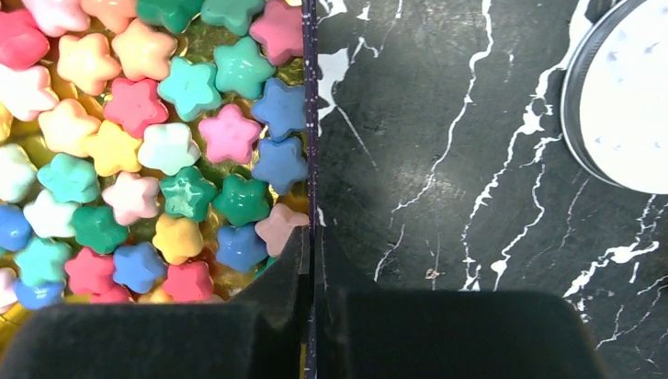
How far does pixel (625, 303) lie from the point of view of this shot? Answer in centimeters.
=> ~20.0 cm.
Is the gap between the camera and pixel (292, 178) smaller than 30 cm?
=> Yes.
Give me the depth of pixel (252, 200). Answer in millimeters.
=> ~164 mm.
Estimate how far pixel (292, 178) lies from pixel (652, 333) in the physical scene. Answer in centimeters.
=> ~19.9 cm.
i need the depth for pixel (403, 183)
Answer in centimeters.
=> ~18.0 cm.
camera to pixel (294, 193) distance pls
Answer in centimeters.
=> ~17.0 cm.
